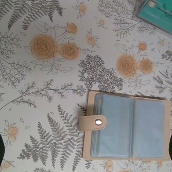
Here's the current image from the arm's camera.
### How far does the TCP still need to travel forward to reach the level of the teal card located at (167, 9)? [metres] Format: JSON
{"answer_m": 0.267}

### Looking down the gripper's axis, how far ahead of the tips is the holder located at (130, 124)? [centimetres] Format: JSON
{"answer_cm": 15.0}

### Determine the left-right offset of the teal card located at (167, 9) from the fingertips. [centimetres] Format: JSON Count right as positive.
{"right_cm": 15.2}

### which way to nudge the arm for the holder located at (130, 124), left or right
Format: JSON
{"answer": "right"}

